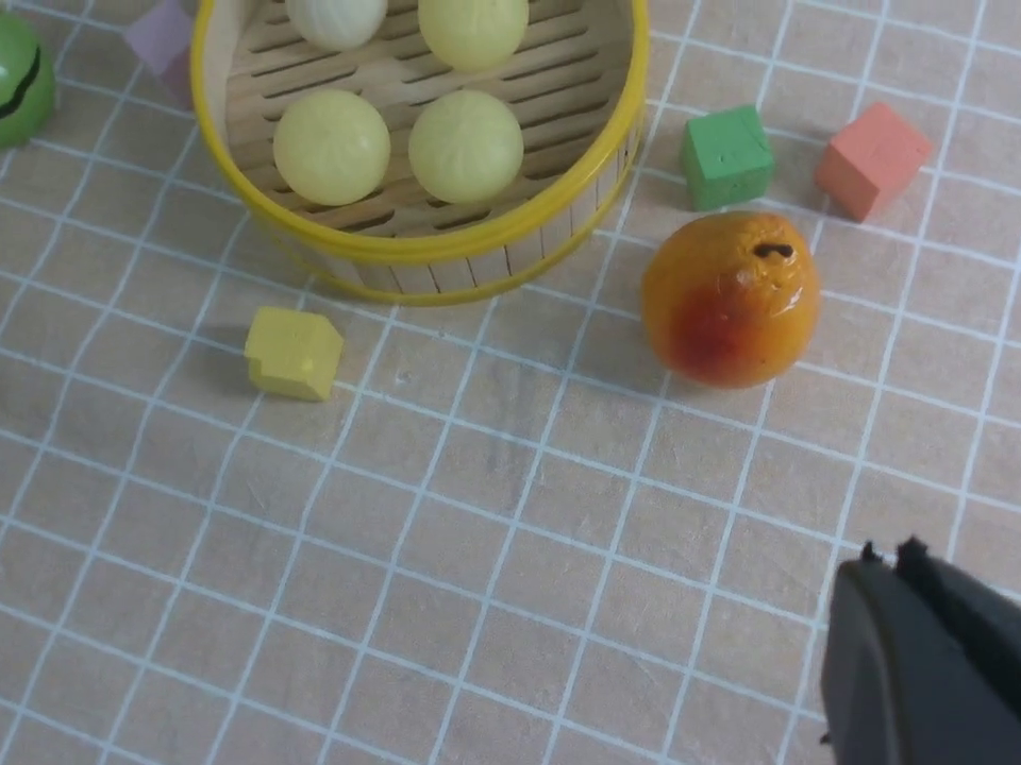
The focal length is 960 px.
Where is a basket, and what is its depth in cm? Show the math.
Position in the image: (401, 248)
Edges: (211, 152), (637, 152)
Apparent size = 637 - 211 = 426 px
Physical size ≈ 21.4 cm
Distance = focal length · physical size / apparent size = 960 · 21.4 / 426 = 48.2 cm
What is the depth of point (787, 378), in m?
0.48
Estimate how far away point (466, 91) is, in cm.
47.2
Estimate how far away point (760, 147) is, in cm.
46.7
